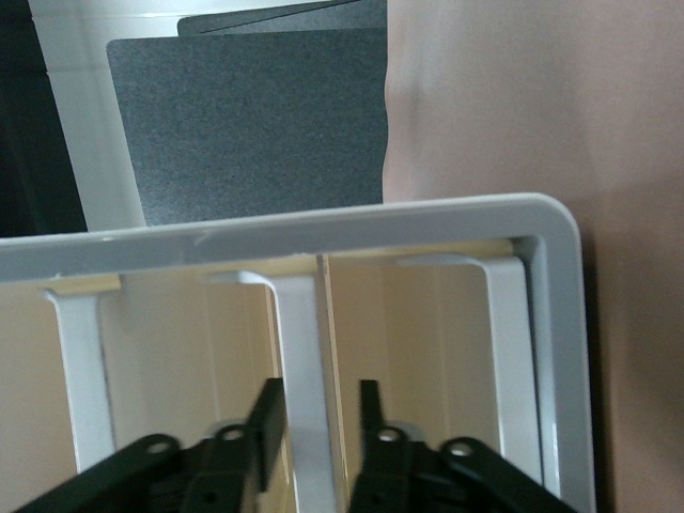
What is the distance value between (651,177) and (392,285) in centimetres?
9.1

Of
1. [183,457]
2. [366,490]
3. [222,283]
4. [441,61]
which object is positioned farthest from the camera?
[441,61]

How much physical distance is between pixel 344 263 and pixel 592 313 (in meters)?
0.085

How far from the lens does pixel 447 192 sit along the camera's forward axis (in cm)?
27.4

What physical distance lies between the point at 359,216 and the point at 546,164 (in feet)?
0.270

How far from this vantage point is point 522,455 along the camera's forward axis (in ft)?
0.439

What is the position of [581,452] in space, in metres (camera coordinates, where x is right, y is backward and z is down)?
(0.074, -0.129, 0.060)

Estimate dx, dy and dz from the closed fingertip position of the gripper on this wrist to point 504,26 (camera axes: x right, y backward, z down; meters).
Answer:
(0.080, -0.014, -0.164)

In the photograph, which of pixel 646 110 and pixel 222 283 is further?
pixel 222 283

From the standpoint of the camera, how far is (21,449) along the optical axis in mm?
162

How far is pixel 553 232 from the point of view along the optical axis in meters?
0.124

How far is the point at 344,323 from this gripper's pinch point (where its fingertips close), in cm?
3.9

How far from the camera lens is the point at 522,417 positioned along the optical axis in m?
0.133

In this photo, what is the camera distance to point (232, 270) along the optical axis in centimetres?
12.4

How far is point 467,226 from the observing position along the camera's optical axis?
121 millimetres

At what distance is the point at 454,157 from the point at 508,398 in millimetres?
163

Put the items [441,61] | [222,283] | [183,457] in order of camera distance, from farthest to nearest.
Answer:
[441,61] → [222,283] → [183,457]

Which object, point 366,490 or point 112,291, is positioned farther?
point 112,291

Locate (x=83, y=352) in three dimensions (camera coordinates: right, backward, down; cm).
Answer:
(-7.8, -12.3, 2.7)

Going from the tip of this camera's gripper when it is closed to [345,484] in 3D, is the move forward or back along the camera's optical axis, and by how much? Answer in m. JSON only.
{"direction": "back", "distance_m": 0.024}

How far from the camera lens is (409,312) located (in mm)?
169

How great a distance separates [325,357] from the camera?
0.125 meters

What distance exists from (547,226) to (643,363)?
0.045 m

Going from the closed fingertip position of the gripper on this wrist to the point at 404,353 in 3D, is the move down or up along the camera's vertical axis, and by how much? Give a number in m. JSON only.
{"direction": "up", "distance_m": 0.024}

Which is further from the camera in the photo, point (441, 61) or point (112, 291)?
point (441, 61)

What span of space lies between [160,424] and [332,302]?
75 millimetres

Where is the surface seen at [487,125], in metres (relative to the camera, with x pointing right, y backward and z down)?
(0.070, -0.203, -0.067)
